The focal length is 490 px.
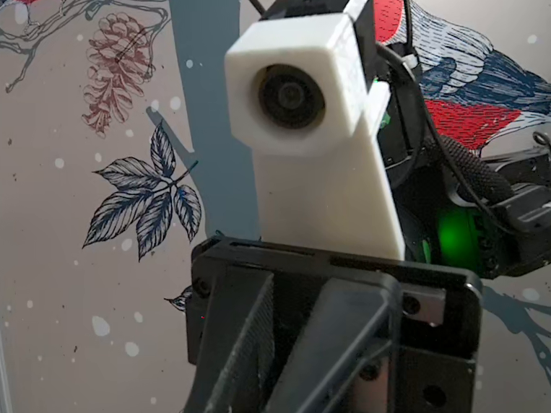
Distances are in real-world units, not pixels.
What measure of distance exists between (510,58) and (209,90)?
0.382 m

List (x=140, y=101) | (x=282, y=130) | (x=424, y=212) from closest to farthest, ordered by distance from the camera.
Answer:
(x=282, y=130) → (x=424, y=212) → (x=140, y=101)

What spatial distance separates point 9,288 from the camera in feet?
2.523

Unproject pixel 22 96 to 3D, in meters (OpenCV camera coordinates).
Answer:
(-0.405, -0.165, 0.728)

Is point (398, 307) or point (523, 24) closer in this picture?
point (398, 307)

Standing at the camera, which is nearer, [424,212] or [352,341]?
[352,341]

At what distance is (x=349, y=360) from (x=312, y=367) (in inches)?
0.41

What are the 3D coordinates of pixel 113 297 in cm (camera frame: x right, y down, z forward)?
(-25.9, 13.3, 74.1)

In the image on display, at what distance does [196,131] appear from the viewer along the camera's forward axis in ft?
2.271

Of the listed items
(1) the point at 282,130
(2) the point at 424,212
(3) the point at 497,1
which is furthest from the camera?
(3) the point at 497,1

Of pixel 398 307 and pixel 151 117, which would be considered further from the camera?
pixel 151 117

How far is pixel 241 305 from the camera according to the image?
151 mm

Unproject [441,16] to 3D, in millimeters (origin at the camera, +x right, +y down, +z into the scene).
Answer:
(203, -224, 650)

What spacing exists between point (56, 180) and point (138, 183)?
0.141m

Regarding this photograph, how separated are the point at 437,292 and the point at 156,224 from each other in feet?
1.971

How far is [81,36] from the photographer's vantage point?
702mm

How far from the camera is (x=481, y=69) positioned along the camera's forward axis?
65.3cm

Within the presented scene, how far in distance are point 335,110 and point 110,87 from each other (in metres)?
0.641

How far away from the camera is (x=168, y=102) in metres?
0.694

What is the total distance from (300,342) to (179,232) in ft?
1.956

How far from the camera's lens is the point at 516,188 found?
28.2cm

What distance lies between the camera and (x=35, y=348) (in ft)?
2.539

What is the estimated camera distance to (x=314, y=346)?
0.136 meters
